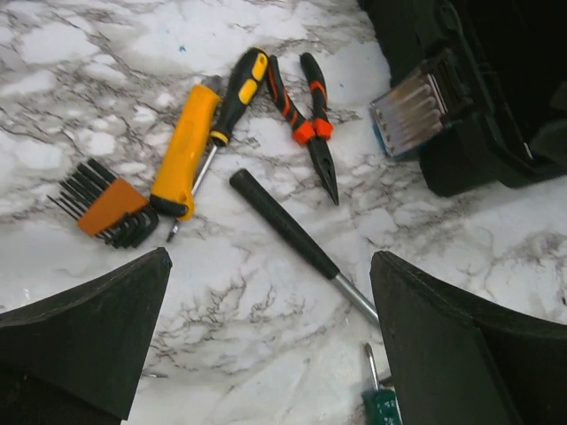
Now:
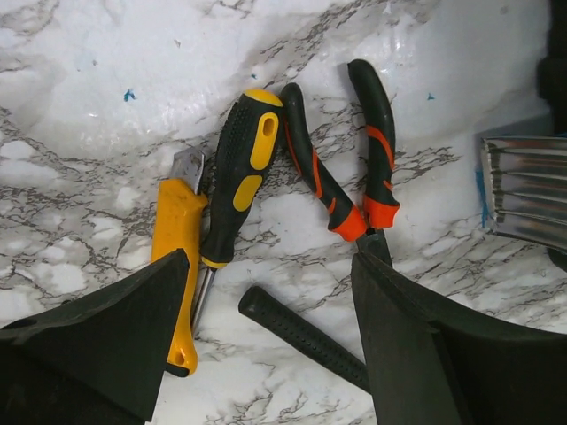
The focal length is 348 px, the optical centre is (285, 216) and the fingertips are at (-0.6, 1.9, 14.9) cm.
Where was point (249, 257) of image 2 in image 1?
[238, 153]
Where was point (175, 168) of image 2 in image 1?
[202, 84]
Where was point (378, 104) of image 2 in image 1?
[316, 70]
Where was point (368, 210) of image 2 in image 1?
[315, 126]
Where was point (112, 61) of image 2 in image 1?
[177, 34]
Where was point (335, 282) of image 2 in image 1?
[296, 182]
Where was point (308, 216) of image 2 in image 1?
[278, 133]
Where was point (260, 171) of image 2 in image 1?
[256, 80]
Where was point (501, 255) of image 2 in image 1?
[401, 183]
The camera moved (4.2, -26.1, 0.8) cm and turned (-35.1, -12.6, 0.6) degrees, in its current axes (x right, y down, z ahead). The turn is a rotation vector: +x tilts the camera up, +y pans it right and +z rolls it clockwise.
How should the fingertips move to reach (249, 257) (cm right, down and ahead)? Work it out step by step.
Same point in image 1: (238, 153)
Lens distortion: small
Corrected for the turn = (238, 153) rotated by (35.1, 12.6, -0.6) degrees = (312, -135)
Shift in y = -135 - 257 = -392 px
Pixels from centre = -135 - 216 = -351 px
Depth = (focal length * move down - pixels from centre * move ahead) / shift = (348 * (-26.1) - (-351) * 0.8) / (-392) = (-9082.8 - (-280.8)) / (-392) = -8802 / (-392) = 22.5 cm
Right of the camera = (x - centre x) * depth / focal length = (249 - 285) * 22.5 / 348 = -2.3 cm
Down from the camera = (y - centre y) * depth / focal length = (257 - 216) * 22.5 / 348 = 2.7 cm
Offset = (right, down, depth) - fingertips = (-2.3, 2.7, 22.5) - (-0.6, 1.9, 14.9) = (-1.7, 0.8, 7.6) cm
Between the fingers? no
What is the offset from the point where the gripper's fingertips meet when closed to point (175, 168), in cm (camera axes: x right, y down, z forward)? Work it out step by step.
Same point in image 1: (202, 84)
Lens distortion: small
Corrected for the turn = (202, 84) rotated by (35.1, 12.6, -0.6) degrees = (252, -279)
Shift in y = -279 - 168 = -447 px
Pixels from centre = -279 - 216 = -495 px
Depth = (focal length * move down - pixels from centre * move ahead) / shift = (348 * (-26.1) - (-495) * 0.8) / (-447) = (-9082.8 - (-396)) / (-447) = -8686.8 / (-447) = 19.4 cm
Right of the camera = (x - centre x) * depth / focal length = (175 - 285) * 19.4 / 348 = -6.1 cm
Down from the camera = (y - centre y) * depth / focal length = (168 - 216) * 19.4 / 348 = -2.7 cm
Offset = (right, down, depth) - fingertips = (-6.1, -2.7, 19.4) - (-0.6, 1.9, 14.9) = (-5.5, -4.6, 4.5) cm
Between the fingers? no
